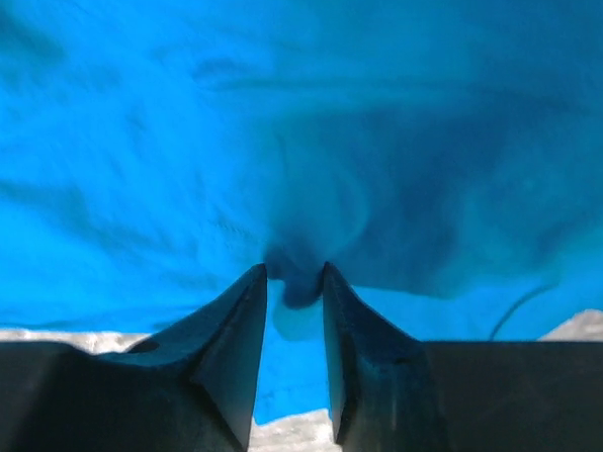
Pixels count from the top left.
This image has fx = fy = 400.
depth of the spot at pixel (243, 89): 12.2 cm
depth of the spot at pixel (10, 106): 12.4 cm
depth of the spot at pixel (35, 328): 17.5 cm
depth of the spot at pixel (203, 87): 12.2 cm
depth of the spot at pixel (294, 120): 12.8 cm
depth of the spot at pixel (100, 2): 10.8 cm
